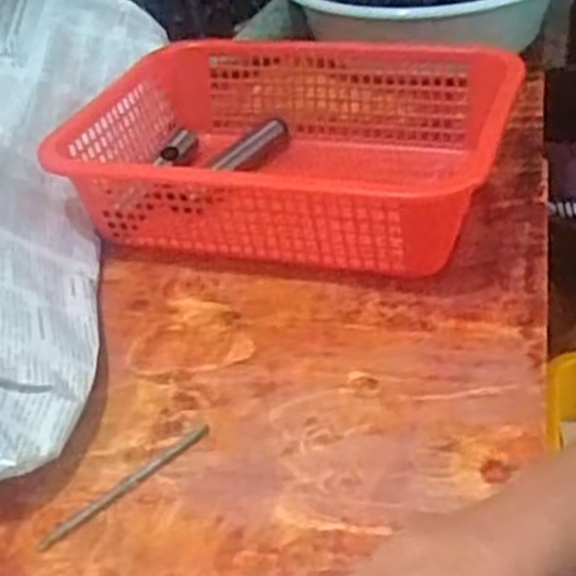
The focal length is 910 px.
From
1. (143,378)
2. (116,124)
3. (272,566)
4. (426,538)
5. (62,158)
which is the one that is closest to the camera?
(426,538)

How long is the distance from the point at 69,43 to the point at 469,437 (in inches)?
19.22

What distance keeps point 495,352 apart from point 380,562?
0.256m

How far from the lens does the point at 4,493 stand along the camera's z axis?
519 mm

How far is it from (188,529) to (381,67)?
44.0 centimetres

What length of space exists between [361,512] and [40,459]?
0.179 metres

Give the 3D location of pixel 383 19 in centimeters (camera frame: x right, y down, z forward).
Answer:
(8.3, -23.2, 78.0)

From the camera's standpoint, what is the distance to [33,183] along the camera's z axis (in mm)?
716

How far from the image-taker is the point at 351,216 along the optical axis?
61.7 cm

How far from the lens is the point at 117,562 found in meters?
0.478

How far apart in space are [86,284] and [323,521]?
0.270m

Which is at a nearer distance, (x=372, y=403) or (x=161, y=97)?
(x=372, y=403)

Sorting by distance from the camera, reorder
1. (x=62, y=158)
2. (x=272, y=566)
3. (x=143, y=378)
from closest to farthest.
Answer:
(x=272, y=566) < (x=143, y=378) < (x=62, y=158)

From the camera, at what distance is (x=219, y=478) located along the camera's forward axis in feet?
1.712

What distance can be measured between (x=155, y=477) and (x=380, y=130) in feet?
1.290

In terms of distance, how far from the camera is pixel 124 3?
2.697 ft

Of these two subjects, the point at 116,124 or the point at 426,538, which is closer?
the point at 426,538

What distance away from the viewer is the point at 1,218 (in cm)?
65.3

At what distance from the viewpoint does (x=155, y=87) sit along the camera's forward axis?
0.784 metres

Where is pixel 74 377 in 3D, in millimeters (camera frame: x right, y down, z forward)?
(-130, 54, 557)

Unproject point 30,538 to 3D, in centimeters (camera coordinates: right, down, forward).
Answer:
(-14.0, 13.6, 49.8)

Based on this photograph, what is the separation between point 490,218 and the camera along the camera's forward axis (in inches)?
27.31

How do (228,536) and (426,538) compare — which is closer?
(426,538)
